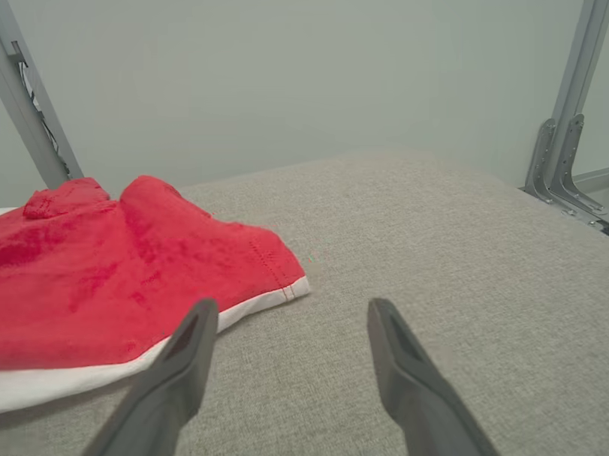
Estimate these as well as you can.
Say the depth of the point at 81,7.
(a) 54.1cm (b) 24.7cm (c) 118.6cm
(a)
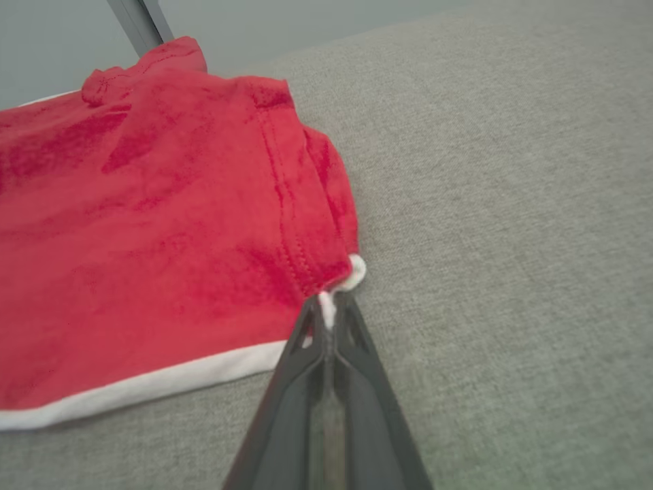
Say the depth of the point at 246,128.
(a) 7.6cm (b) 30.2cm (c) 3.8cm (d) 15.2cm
(d)
